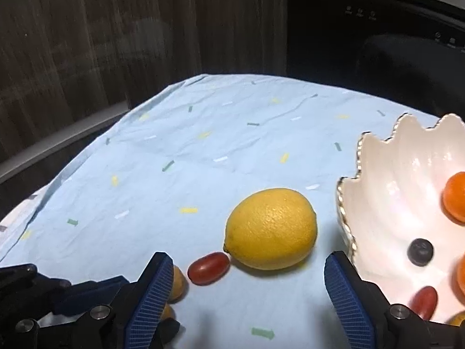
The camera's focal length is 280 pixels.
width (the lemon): 59 mm
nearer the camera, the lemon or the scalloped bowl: the lemon
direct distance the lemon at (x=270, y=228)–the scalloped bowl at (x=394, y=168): 121 mm
